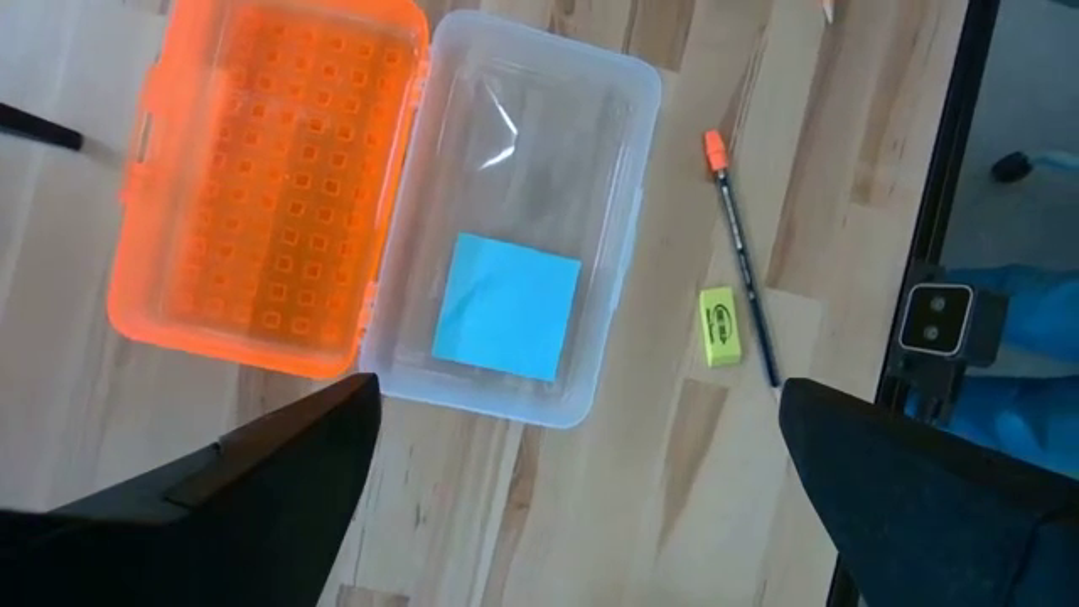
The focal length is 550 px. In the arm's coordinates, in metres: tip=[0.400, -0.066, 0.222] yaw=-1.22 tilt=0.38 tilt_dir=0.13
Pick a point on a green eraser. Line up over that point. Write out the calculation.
Green eraser: at (719, 329)
Where the gripper would land: (530, 348)
Offset right in the picture: about 0.121 m
Offset up in the picture: about 0.011 m
Picture right, in the arm's axes = (cos(yaw), sin(yaw)) = (cos(-1.22), sin(-1.22)) = (0.344, -0.939)
Picture up, in the arm's axes = (-sin(yaw), cos(yaw)) = (0.939, 0.344)
Move = offset right * picture right + offset up * picture up = 0.121 * (0.344, -0.939) + 0.011 * (0.939, 0.344) = (0.052, -0.110) m
Target = tip + move = (0.400, -0.066) + (0.052, -0.110) = (0.452, -0.176) m
Length of the move = sqrt(0.052^2 + (-0.110)^2) = 0.122 m
Lined up to begin with (within 0.02 m)? 0.122 >= 0.02, so no
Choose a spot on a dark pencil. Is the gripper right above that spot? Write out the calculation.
Dark pencil: at (739, 253)
Where the gripper would land: (530, 348)
Offset right in the picture: about 0.136 m
Offset up in the picture: about 0.060 m
Picture right, in the arm's axes = (cos(yaw), sin(yaw)) = (cos(-1.22), sin(-1.22)) = (0.344, -0.939)
Picture up, in the arm's axes = (-sin(yaw), cos(yaw)) = (0.939, 0.344)
Move = offset right * picture right + offset up * picture up = 0.136 * (0.344, -0.939) + 0.060 * (0.939, 0.344) = (0.103, -0.107) m
Target = tip + move = (0.400, -0.066) + (0.103, -0.107) = (0.503, -0.173) m
Length of the move = sqrt(0.103^2 + (-0.107)^2) = 0.149 m
Lined up (within 0.02 m)? 0.149 >= 0.02, so no
